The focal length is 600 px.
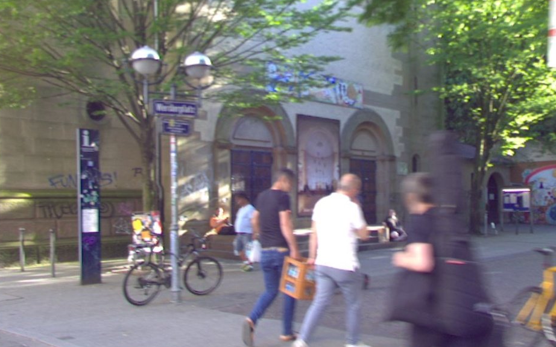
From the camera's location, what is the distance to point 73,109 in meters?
15.5

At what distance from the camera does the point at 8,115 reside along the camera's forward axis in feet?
47.3

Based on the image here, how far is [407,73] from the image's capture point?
24.6 m

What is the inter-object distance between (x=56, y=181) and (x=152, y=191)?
10.2 feet

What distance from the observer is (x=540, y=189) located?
32894 mm

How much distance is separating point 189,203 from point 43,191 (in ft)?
12.3

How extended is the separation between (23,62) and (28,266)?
4237 mm

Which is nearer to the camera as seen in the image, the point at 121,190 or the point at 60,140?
the point at 60,140

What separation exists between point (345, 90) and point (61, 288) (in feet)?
45.2

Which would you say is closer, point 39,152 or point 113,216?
point 39,152

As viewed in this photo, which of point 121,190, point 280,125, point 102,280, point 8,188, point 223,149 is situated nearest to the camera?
point 102,280

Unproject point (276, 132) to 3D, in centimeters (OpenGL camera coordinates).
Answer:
(-2, 127, -1942)

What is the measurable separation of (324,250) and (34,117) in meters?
11.6

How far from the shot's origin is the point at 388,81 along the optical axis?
2367cm

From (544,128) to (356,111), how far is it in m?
15.6

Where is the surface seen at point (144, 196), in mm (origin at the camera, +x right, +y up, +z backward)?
(-3628, -619, -16685)

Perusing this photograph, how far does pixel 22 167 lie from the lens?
14.6 meters

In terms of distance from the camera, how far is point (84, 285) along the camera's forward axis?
1044 cm

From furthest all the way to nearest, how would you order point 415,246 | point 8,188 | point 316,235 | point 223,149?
point 223,149 > point 8,188 > point 316,235 > point 415,246

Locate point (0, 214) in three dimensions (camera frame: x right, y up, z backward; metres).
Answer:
(-6.31, -0.92, -14.08)

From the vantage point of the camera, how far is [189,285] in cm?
972

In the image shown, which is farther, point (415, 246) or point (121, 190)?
point (121, 190)

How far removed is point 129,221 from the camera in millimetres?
16308
